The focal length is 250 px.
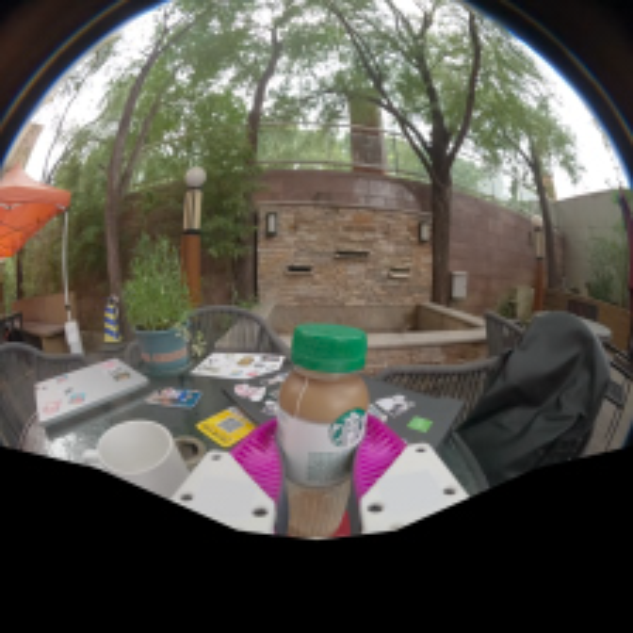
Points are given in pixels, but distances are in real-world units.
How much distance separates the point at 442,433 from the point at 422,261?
146.91 inches

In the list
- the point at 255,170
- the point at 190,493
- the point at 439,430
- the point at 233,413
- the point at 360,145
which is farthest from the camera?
the point at 360,145

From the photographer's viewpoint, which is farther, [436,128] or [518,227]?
[518,227]

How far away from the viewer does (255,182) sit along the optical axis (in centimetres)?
265.9

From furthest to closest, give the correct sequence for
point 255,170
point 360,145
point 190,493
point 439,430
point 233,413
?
point 360,145, point 255,170, point 233,413, point 439,430, point 190,493

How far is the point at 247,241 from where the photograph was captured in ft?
10.21

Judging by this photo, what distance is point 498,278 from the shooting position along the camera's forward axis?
3847 mm

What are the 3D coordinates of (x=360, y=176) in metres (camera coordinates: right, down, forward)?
(0.669, -2.136, 3.346)

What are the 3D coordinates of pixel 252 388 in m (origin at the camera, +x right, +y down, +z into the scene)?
(-0.126, 0.144, 0.461)

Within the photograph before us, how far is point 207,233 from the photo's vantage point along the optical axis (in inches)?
100.71

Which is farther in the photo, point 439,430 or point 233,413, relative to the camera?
point 233,413

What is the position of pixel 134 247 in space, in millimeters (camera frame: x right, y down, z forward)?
(-2593, -967, 2690)

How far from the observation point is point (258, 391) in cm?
45.3

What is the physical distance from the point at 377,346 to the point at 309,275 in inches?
72.17

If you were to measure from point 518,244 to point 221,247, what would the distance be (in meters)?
5.62

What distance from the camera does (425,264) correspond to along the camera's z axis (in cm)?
357.8

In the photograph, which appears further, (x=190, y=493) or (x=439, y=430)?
(x=439, y=430)

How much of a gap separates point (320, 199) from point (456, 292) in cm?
266.2

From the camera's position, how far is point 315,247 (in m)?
3.39

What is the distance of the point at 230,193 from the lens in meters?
2.53

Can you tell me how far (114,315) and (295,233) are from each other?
265.4 cm

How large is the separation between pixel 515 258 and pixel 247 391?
18.574ft

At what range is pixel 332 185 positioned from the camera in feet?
10.89
